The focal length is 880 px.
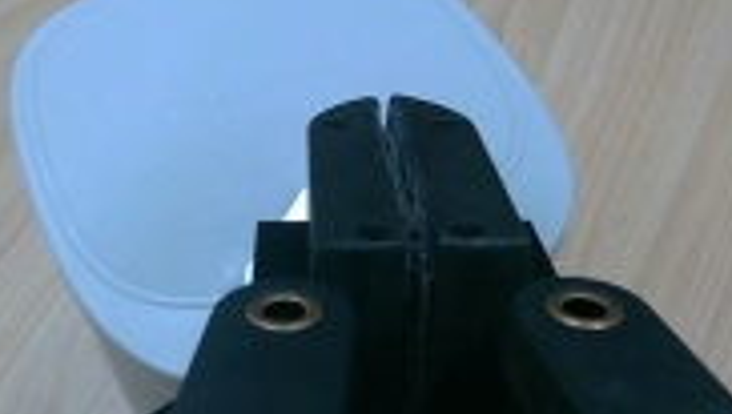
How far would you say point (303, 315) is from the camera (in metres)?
0.08

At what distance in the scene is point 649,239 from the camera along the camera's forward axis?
25.6cm

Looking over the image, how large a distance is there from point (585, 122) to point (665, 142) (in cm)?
2.5

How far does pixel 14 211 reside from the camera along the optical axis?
273 millimetres

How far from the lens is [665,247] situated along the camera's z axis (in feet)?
0.83

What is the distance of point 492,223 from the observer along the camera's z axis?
0.09 metres

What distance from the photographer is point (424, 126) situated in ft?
0.37

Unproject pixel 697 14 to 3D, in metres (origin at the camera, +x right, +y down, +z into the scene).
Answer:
(0.119, -0.070, 0.319)

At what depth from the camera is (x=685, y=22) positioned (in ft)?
1.04

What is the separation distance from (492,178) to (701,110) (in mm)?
214

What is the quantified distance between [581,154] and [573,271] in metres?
0.05

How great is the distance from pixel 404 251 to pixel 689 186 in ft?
0.68

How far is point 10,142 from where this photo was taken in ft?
0.96

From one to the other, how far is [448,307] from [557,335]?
0.01m

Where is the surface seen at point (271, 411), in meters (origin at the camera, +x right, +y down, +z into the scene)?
(-0.007, 0.015, 0.065)

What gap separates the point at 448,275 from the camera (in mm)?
85

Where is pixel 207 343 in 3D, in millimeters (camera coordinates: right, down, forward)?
(-13, 11, 73)
